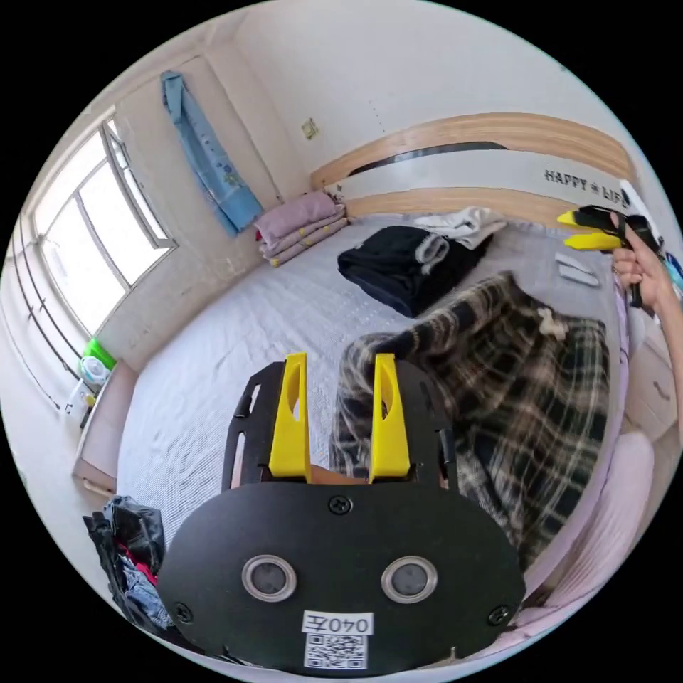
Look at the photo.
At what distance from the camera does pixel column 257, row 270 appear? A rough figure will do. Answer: Pixel column 257, row 270 has a depth from the camera of 5 ft.
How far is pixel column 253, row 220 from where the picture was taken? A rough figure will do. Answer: Pixel column 253, row 220 sits 4 ft from the camera.
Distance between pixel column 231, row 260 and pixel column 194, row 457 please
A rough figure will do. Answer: distance from pixel column 231, row 260 to pixel column 194, row 457 is roughly 5 ft
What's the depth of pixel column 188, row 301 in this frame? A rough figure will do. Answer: In this image, the depth of pixel column 188, row 301 is roughly 5 ft.
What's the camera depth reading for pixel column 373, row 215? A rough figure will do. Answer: The camera is separated from pixel column 373, row 215 by 4 ft.
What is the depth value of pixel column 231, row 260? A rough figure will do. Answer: From where the picture was taken, pixel column 231, row 260 is about 5 ft away.
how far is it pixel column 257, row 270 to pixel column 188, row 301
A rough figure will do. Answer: The vector from pixel column 257, row 270 to pixel column 188, row 301 has a length of 2 ft.
